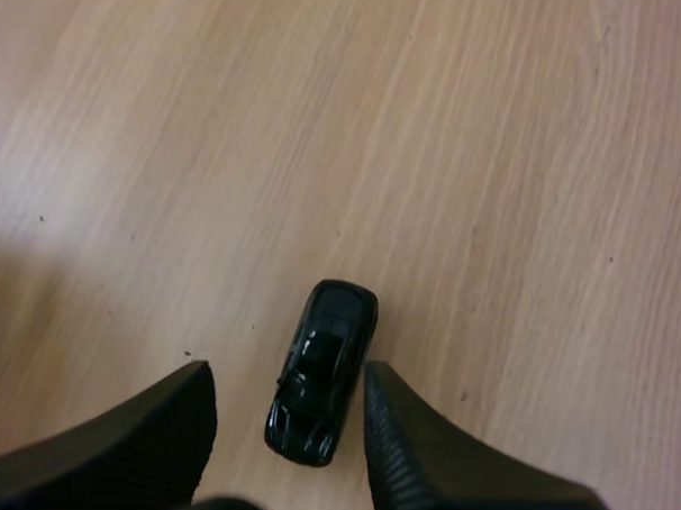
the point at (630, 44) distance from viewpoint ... 195 mm
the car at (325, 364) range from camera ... 153 mm
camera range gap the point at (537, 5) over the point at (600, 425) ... 50 mm
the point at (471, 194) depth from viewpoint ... 186 mm
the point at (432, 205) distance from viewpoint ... 187 mm
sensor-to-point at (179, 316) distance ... 188 mm
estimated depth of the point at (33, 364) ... 191 mm
